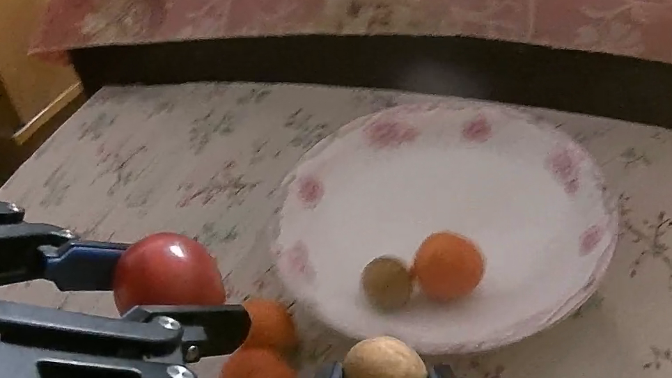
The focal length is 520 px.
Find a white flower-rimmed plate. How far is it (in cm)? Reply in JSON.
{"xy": [491, 175], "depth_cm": 30.9}
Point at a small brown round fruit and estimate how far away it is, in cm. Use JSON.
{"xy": [383, 369], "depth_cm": 14.2}
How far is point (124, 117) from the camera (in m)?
0.43
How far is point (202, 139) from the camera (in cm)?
38.9
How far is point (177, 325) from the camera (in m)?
0.14
